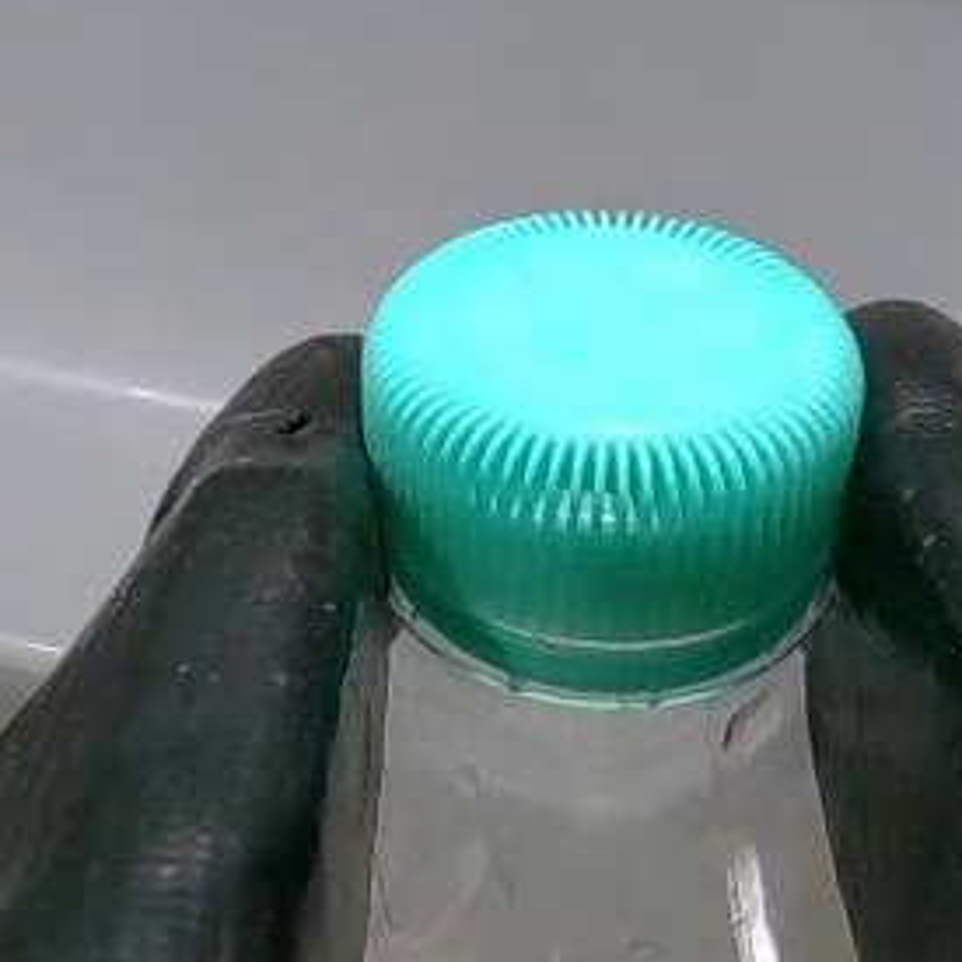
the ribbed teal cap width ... 27 millimeters
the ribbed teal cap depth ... 77 millimeters
